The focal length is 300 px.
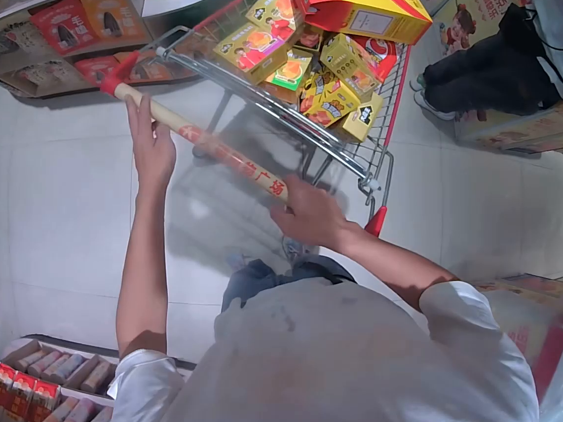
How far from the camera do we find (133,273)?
36.2 cm

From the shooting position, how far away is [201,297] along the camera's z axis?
1273mm

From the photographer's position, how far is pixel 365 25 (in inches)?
23.21

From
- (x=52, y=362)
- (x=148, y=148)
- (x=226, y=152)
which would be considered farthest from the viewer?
(x=52, y=362)

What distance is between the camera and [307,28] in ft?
2.236

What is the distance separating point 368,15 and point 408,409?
70.2 cm

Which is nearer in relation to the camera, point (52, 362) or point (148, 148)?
point (148, 148)

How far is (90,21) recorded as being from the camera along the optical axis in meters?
0.719

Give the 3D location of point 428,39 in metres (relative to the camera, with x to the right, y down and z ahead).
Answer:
(0.996, -1.068, 1.555)

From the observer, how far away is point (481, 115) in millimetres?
1290

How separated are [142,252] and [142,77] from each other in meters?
1.065

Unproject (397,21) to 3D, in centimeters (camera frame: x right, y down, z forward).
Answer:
(30.0, -44.2, 58.3)

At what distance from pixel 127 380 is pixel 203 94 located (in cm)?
148.0

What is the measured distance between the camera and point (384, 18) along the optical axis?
571 mm

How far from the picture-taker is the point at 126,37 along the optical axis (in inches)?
33.01

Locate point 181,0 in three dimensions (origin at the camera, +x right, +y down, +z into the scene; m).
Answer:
(-0.266, -0.633, 0.708)

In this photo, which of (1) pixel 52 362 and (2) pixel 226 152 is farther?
(1) pixel 52 362

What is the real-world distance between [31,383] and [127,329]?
105.6 cm

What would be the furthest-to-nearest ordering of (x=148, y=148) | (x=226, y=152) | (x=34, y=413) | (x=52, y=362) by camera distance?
(x=52, y=362) → (x=34, y=413) → (x=226, y=152) → (x=148, y=148)

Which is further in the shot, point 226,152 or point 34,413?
point 34,413

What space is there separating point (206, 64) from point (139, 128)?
0.222 metres

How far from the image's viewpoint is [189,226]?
1304mm

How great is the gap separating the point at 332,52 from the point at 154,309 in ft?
1.991
